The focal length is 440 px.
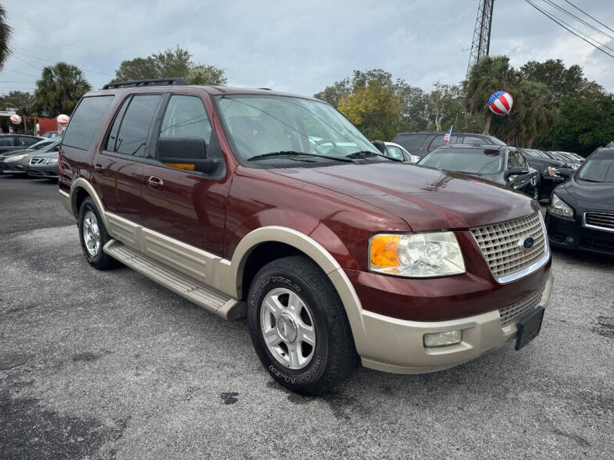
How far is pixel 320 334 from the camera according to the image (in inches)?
91.1

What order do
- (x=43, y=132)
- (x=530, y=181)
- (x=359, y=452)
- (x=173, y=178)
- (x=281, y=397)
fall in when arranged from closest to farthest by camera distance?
(x=359, y=452)
(x=281, y=397)
(x=173, y=178)
(x=530, y=181)
(x=43, y=132)

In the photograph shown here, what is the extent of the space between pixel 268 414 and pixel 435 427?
892 millimetres

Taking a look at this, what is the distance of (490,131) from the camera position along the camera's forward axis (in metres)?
35.8

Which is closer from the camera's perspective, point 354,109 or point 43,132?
point 43,132

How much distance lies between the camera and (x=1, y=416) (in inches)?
91.5

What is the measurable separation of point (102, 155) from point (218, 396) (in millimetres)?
2714

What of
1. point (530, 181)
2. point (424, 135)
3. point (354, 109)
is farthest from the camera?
point (354, 109)

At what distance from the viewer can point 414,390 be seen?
2676 millimetres

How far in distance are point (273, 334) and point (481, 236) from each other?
1.30 m

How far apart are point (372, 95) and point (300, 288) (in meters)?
50.5

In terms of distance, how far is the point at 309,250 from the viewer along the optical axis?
2306mm

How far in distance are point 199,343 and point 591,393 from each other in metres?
2.57

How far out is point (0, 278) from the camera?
445 centimetres

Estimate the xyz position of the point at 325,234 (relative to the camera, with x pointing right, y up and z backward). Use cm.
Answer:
(10, -2, -227)

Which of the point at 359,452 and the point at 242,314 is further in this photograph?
the point at 242,314

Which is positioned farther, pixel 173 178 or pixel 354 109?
pixel 354 109

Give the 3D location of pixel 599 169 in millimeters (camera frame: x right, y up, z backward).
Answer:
(4212, 871, -6350)

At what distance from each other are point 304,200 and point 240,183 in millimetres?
539

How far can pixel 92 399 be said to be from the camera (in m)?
2.49

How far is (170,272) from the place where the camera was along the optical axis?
11.4 ft

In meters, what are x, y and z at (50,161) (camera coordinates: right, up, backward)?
(-7.57, 2.02, -13.03)

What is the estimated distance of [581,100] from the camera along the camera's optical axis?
42.1m
